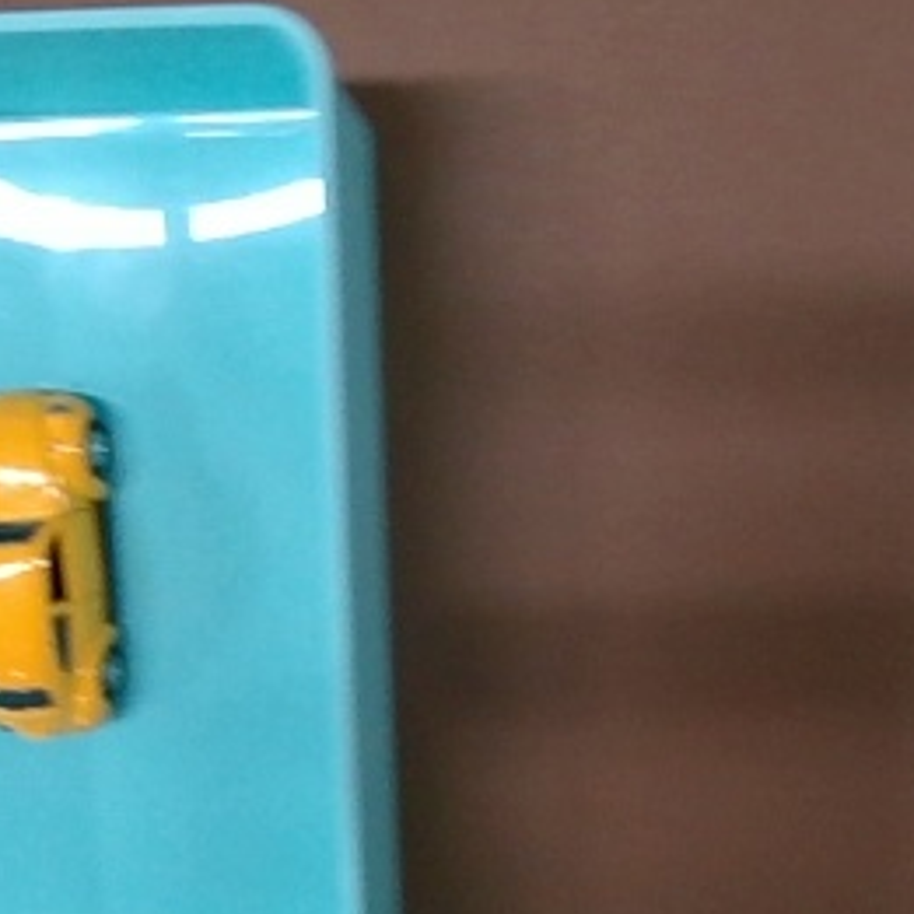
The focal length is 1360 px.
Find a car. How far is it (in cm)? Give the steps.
Location: (22, 460)
Endpoints: (13, 389), (35, 735)
Apparent span = √((35 − 13)² + (735 − 389)²) = 347 px
Actual span ≈ 10.4 cm
Depth = focal length × actual span ÷ apparent span = 1360 × 10.4 ÷ 347 = 40.8 cm
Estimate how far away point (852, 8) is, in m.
0.370
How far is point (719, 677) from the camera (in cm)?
41.4
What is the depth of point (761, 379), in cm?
39.4
